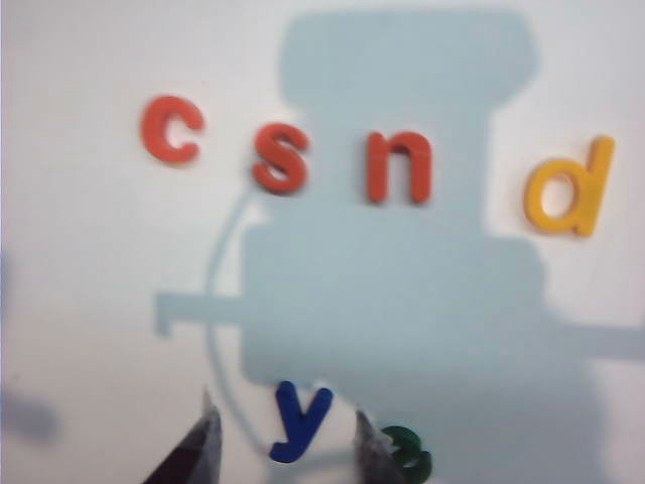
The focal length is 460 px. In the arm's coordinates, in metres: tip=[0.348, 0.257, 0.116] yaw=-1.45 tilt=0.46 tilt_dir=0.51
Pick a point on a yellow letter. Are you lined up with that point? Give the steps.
Yellow letter: pixel (590, 178)
Spot straight below the gripper: (346, 312)
Offset right in the image ~ 0.079 m
Offset up in the image ~ 0.051 m
Image right, in the arm's axes = (cos(yaw), sin(yaw)) = (cos(-1.45), sin(-1.45)) = (0.121, -0.993)
Image up, in the arm's axes = (-sin(yaw), cos(yaw)) = (0.993, 0.121)
Move = offset right * image right + offset up * image up = 0.079 * (0.121, -0.993) + 0.051 * (0.993, 0.121) = (0.060, -0.072) m
Target = tip + move = (0.348, 0.257) + (0.060, -0.072) = (0.408, 0.185) m
Length of the move = sqrt(0.060**2 + (-0.072)**2) = 0.094 m
Lined up (within 0.02 m)? 0.094 >= 0.02, so no
